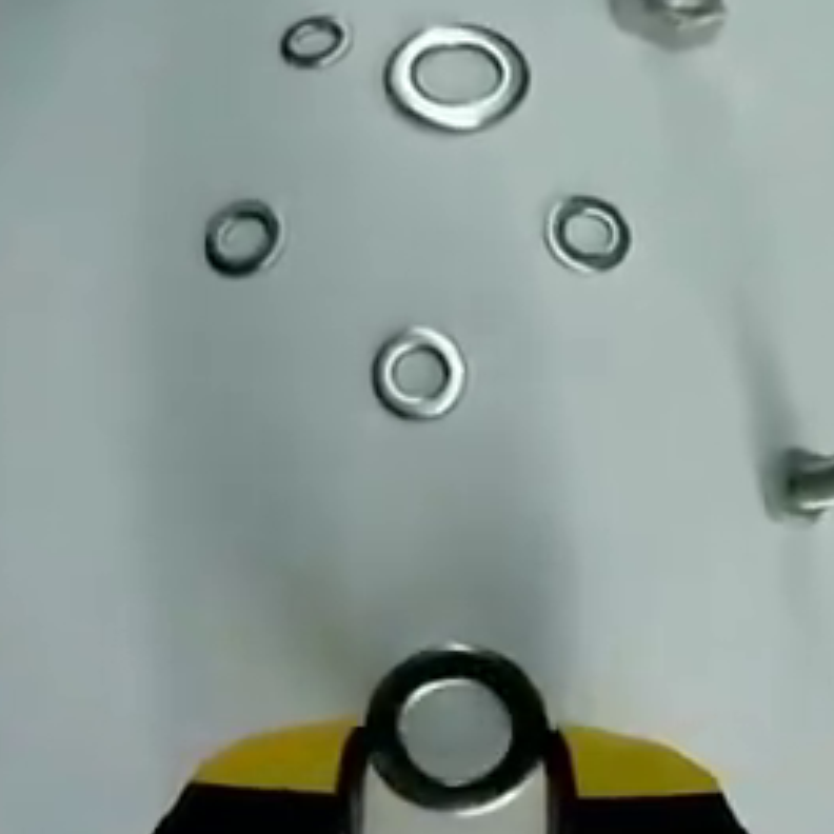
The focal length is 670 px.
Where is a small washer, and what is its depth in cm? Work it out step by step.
Position in the image: (418, 342)
Edges: (387, 341), (452, 406)
Size in the image = √((452 - 387)² + (406 - 341)²) = 92 px
Real size ≈ 1.9 cm
Distance from the camera = focal length × real size / size in the image = 670 × 1.9 / 92 = 13.8 cm
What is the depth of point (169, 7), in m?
0.16
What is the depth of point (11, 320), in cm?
14.6
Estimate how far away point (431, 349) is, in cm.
14.0
